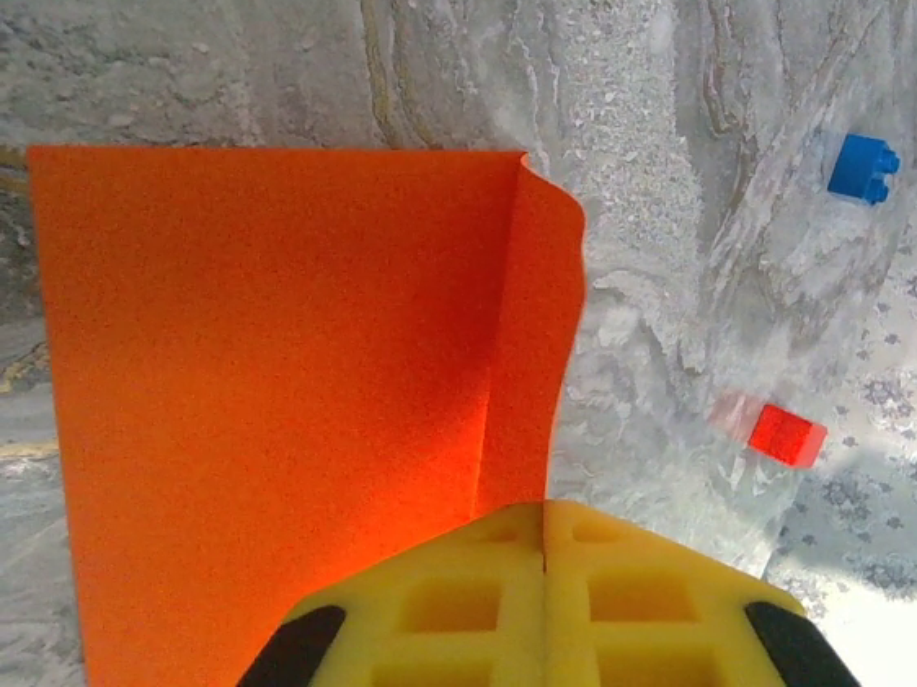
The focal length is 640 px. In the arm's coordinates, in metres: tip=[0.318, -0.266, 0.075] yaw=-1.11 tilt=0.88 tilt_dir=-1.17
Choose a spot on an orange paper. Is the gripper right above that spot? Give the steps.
Orange paper: pixel (310, 345)
Where the gripper would land: (322, 391)
Gap right in the picture ≈ 0.000 m
Gap up in the picture ≈ 0.011 m
Picture right, in the arm's axes = (cos(yaw), sin(yaw)) = (cos(-1.11), sin(-1.11)) = (0.445, -0.896)
Picture up, in the arm's axes = (-sin(yaw), cos(yaw)) = (0.896, 0.445)
Move = gap right × picture right + gap up × picture up = 0.000 × (0.445, -0.896) + 0.011 × (0.896, 0.445) = (0.010, 0.005) m
Target = tip + move = (0.318, -0.266) + (0.010, 0.005) = (0.328, -0.261) m
Distance to move = √(0.010² + 0.005²) = 0.011 m
Lined up (within 0.02 m)? 0.011 < 0.02, so yes
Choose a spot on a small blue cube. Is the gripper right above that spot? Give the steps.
Small blue cube: pixel (868, 160)
Where the gripper would land: (322, 391)
Gap right in the picture ≈ 0.315 m
Gap up in the picture ≈ -0.021 m (as if seen from straight overhead; perspective puts the point's pixel above the landing spot)
Picture right, in the arm's axes = (cos(yaw), sin(yaw)) = (cos(-1.11), sin(-1.11)) = (0.445, -0.896)
Picture up, in the arm's axes = (-sin(yaw), cos(yaw)) = (0.896, 0.445)
Move = gap right × picture right + gap up × picture up = 0.315 × (0.445, -0.896) + (-0.021) × (0.896, 0.445) = (0.121, -0.292) m
Target = tip + move = (0.318, -0.266) + (0.121, -0.292) = (0.439, -0.558) m
Distance to move = √(0.121² + (-0.292)²) = 0.316 m
Lined up (within 0.02 m)? 0.316 ≥ 0.02, so no
